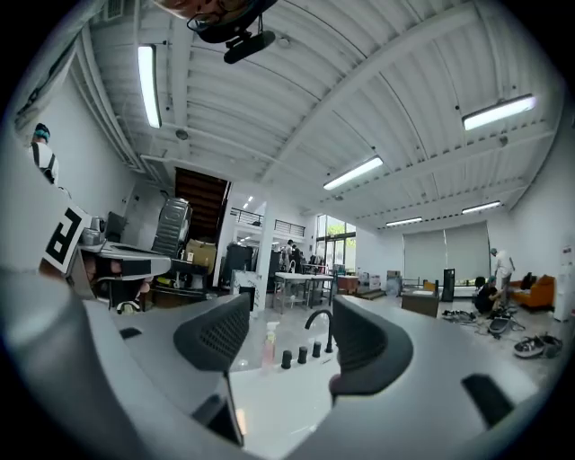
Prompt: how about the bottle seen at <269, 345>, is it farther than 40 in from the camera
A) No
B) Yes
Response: A

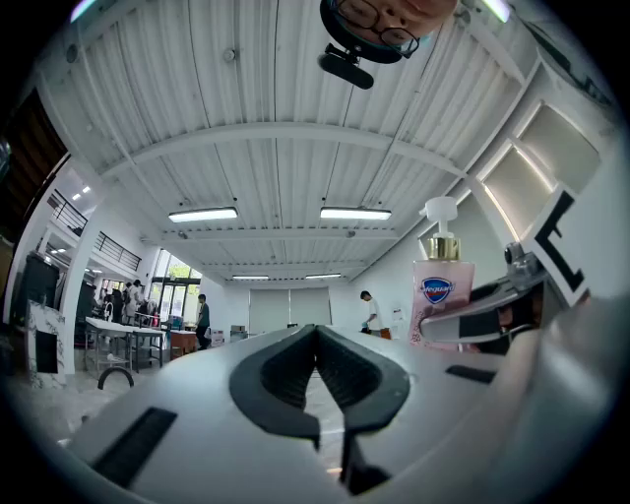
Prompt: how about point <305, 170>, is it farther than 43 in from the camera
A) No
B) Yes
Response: B

